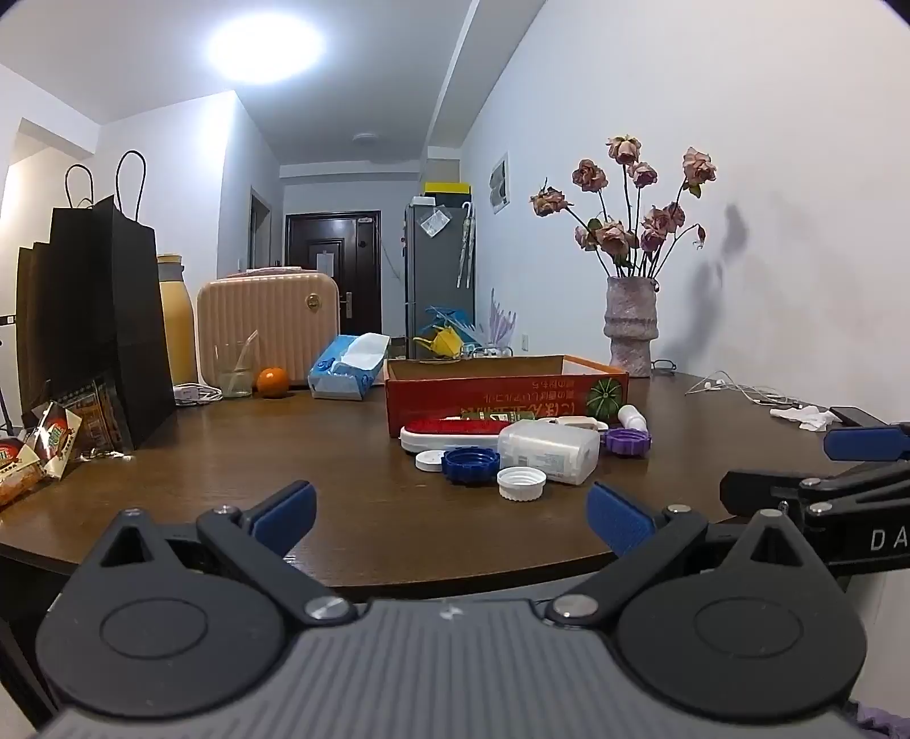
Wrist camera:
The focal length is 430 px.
Let's figure out how wide the blue cap seen at (x=470, y=464) is. [m] Roughly is fine.
Answer:
About 0.05 metres
Let's figure out how wide the white cap seen at (x=521, y=484) is. [m] Roughly is fine.
Answer:
About 0.04 metres
need distance the round brown table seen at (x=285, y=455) to the tissue pack seen at (x=347, y=367)
[m] Roughly is fine.
Answer:
About 0.28 metres
Find the real distance, not the image one, between the black paper bag seen at (x=94, y=319) and the purple lid seen at (x=627, y=441). [m] Roughly is fine.
Answer:
About 0.64 metres
